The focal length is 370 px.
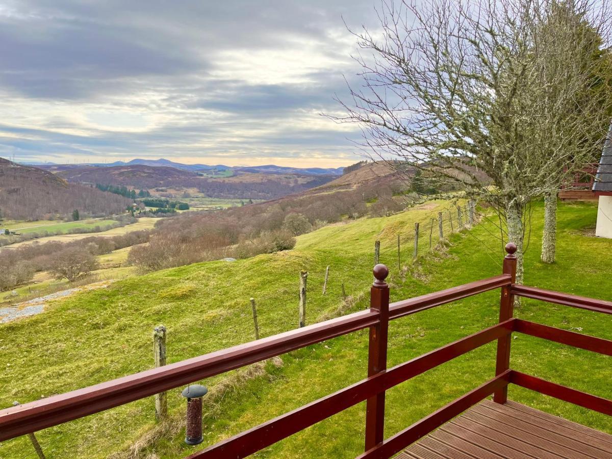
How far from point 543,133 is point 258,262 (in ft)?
48.6

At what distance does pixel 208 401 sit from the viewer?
5895 millimetres

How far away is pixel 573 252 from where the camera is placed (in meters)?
13.1

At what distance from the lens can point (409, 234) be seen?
24.8 m

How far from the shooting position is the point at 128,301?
16.2 meters

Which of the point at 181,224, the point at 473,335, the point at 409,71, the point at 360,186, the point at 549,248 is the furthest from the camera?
the point at 360,186

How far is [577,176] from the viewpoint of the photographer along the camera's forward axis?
11508 mm

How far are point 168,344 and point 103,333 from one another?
3.62 metres

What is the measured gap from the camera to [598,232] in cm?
1462

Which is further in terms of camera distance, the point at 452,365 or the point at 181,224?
the point at 181,224

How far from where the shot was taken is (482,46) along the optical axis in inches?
332

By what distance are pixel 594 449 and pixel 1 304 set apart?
23.4 metres

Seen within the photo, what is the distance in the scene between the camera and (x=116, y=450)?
5.02m

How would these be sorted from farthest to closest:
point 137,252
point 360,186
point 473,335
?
1. point 360,186
2. point 137,252
3. point 473,335

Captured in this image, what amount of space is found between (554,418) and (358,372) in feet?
12.7

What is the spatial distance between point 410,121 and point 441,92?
2.95 feet

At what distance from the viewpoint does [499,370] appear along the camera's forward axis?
11.2 feet

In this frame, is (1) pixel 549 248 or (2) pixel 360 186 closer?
(1) pixel 549 248

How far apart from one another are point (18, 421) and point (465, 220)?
21727 millimetres

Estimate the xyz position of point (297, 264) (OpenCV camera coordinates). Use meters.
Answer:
(-0.45, 1.79, 18.84)

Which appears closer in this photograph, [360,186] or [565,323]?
[565,323]

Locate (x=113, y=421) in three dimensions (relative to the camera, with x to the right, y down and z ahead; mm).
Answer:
(-3591, 3581, 6969)

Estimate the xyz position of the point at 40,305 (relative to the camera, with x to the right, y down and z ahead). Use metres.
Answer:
(-10.61, 3.03, 14.90)
